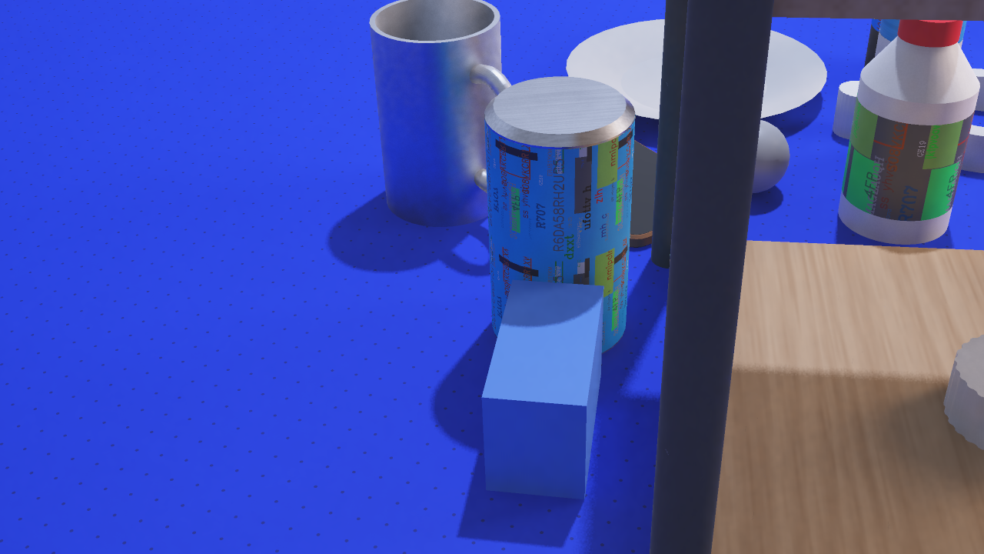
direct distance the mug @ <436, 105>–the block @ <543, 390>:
21.4 centimetres
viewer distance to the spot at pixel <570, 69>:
77.5 centimetres
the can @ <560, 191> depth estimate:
47.5 centimetres
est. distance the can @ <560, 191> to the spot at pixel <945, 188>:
24.4 centimetres
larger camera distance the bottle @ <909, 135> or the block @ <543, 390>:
the bottle
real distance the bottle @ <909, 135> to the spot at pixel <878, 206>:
4.5 centimetres
